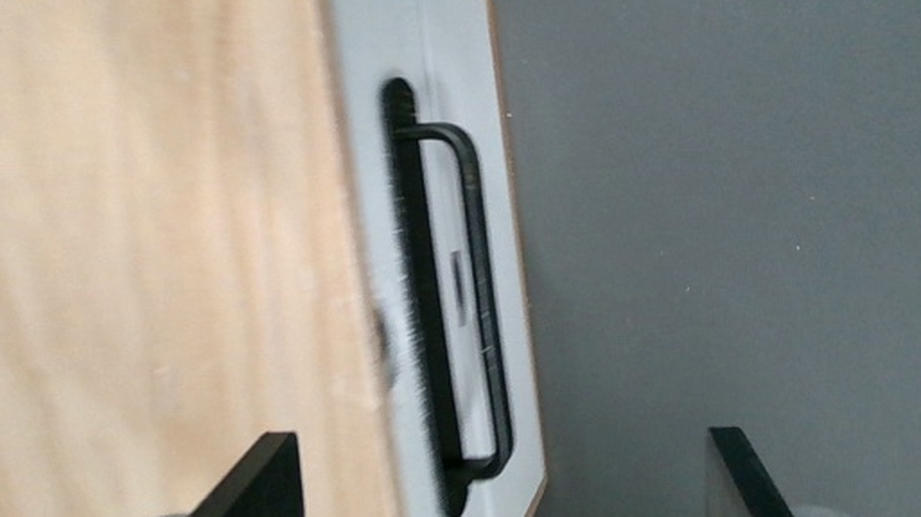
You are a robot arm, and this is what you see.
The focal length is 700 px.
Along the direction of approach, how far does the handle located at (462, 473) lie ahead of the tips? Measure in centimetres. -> About 15.3cm
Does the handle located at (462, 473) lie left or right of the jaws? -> Left
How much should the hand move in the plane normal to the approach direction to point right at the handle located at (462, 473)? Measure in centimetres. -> 3.1cm to the left; 7.3cm down
